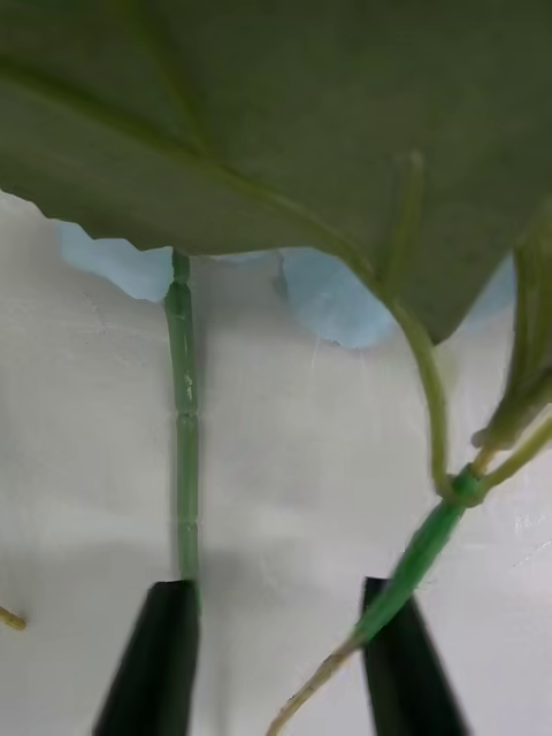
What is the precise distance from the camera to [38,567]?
0.13m

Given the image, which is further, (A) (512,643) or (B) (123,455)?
(A) (512,643)

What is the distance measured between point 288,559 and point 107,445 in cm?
5.7

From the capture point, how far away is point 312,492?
11.7cm

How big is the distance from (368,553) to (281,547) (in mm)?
24

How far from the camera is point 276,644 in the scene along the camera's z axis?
0.13 metres

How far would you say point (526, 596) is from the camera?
0.13 m

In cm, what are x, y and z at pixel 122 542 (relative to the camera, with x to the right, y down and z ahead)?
(-4.0, 4.7, 12.3)

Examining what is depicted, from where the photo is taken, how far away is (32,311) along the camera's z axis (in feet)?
0.34

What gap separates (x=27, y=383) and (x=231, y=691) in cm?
11.4

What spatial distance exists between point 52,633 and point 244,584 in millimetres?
61

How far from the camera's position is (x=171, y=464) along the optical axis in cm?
11.7

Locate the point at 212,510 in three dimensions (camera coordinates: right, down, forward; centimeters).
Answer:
(-1.6, 3.8, 12.2)

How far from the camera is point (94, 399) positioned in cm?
10.9

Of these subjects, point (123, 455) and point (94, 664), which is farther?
point (94, 664)

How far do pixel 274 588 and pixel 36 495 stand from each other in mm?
70

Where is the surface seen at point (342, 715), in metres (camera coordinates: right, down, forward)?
(0.023, 0.112, 0.144)

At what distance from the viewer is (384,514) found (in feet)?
0.39

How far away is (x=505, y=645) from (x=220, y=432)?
11.0cm

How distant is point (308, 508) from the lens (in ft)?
0.39
